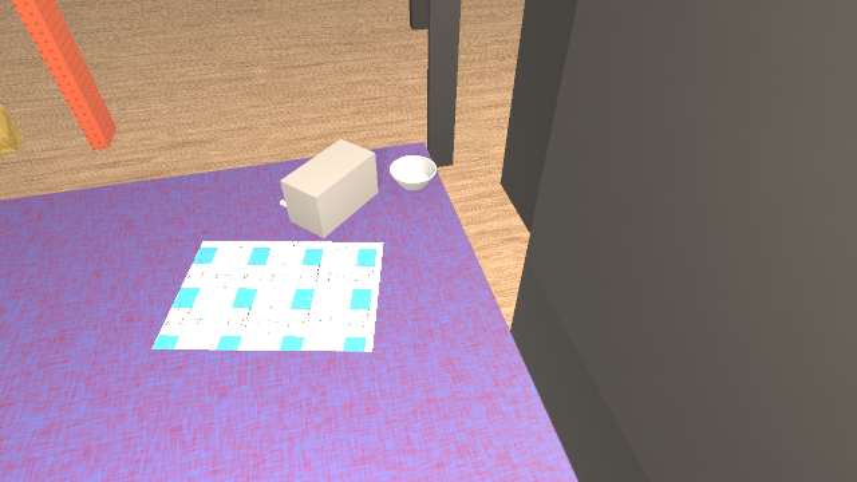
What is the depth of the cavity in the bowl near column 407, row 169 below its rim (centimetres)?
2.4 cm

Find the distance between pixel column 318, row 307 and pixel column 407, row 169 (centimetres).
34.7 cm

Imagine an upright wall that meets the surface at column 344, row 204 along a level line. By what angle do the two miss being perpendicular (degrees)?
90 deg

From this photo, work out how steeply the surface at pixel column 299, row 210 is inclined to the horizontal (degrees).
90 deg

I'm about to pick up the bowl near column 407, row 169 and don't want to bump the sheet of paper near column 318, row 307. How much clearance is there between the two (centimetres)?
13.0 cm

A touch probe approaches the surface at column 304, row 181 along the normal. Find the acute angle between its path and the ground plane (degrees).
90 deg

